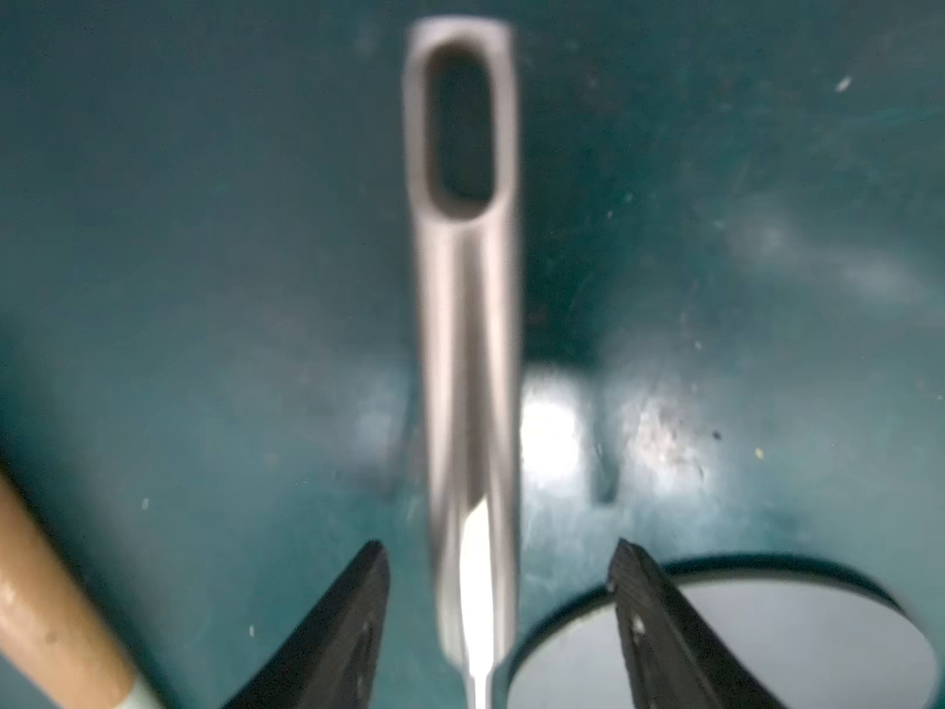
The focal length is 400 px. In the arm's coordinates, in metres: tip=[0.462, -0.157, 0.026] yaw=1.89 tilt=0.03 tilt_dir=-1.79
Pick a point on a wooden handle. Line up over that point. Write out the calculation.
Wooden handle: pixel (77, 680)
Going straight down, the gripper lands at: (502, 566)
Gap right in the picture ≈ -0.132 m
Gap up in the picture ≈ -0.055 m
Picture right, in the arm's axes = (cos(yaw), sin(yaw)) = (cos(1.89), sin(1.89)) = (-0.314, 0.949)
Picture up, in the arm's axes = (-sin(yaw), cos(yaw)) = (-0.949, -0.314)
Move = gap right × picture right + gap up × picture up = -0.132 × (-0.314, 0.949) + (-0.055) × (-0.949, -0.314) = (0.094, -0.108) m
Goal = tip + move = (0.462, -0.157) + (0.094, -0.108) = (0.556, -0.265) m
Length of the move = √(0.094² + (-0.108)²) = 0.143 m
Lined up before the move (within 0.02 m)? 0.143 ≥ 0.02, so no
